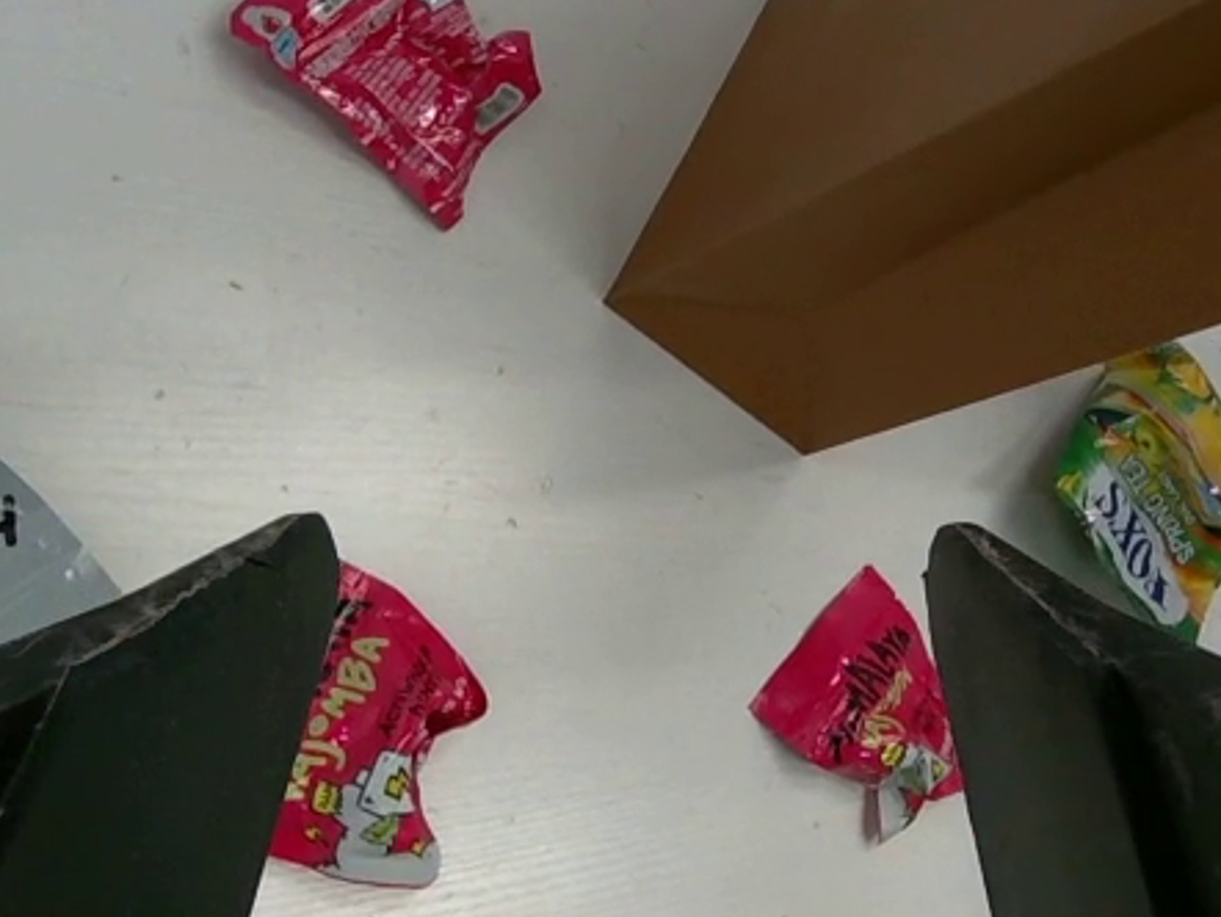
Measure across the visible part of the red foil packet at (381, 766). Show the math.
Real span ≈ 8.0 cm
Opposite edges: (352, 879), (421, 614)
Apparent span = √((421 - 352)² + (879 - 614)²) = 274 px
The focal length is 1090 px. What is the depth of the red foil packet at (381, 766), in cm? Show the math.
Distance from the camera = focal length · real span / apparent span = 1090 · 8.0 / 274 = 31.8 cm
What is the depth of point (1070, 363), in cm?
32.6
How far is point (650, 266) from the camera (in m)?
0.407
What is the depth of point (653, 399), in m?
0.427
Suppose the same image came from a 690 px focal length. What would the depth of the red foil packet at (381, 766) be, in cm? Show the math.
Distance from the camera = focal length · real span / apparent span = 690 · 8.0 / 274 = 20.1 cm
